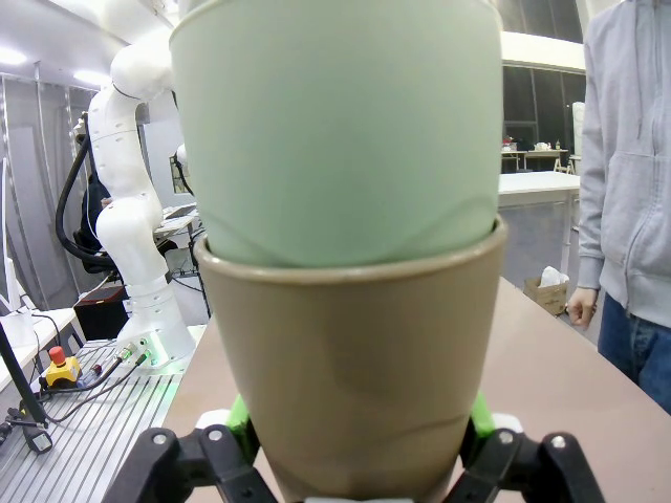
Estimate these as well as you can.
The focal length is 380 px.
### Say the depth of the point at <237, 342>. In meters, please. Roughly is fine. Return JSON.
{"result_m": 0.08}

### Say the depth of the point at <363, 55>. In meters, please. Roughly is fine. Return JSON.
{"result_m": 0.05}

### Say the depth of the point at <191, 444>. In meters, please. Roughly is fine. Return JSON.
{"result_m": 0.09}

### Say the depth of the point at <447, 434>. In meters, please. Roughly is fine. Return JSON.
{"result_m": 0.08}

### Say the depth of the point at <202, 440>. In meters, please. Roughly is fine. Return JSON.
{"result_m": 0.09}

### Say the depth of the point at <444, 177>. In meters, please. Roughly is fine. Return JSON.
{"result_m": 0.06}

